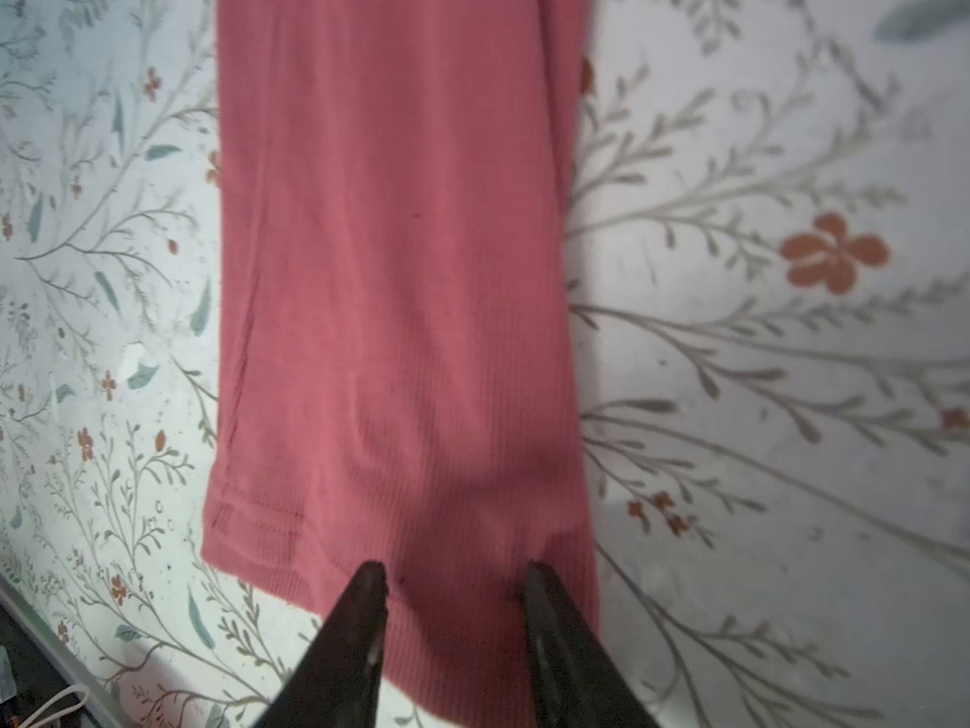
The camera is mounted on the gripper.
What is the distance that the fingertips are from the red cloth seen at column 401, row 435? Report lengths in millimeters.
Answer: It measures 37 mm.
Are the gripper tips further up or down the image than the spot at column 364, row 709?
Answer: In the image, the gripper tips appear further up.
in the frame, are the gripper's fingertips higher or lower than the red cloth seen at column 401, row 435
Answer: In the frame, the gripper's fingertips appear lower than the red cloth seen at column 401, row 435.
